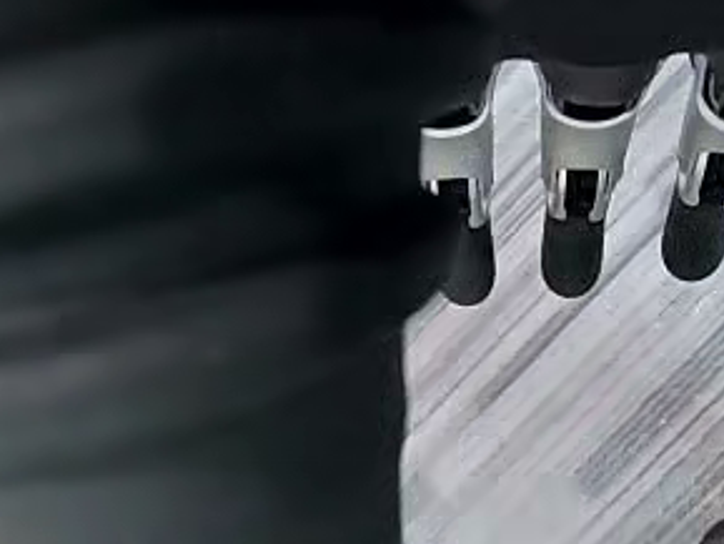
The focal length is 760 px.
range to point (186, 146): 52 millimetres
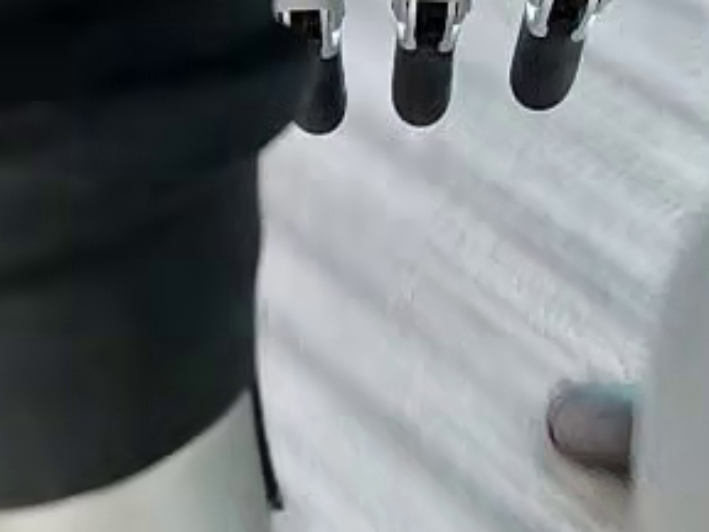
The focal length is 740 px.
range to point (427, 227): 588 millimetres
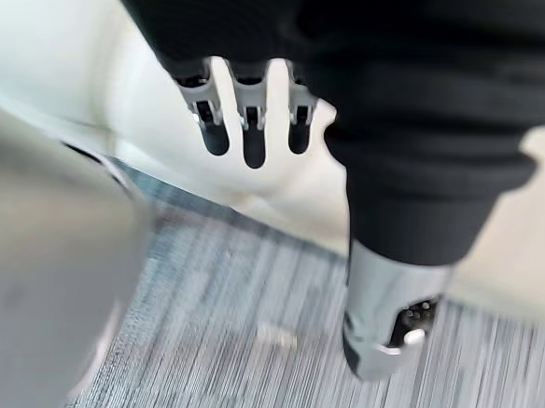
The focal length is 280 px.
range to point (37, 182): 173 millimetres
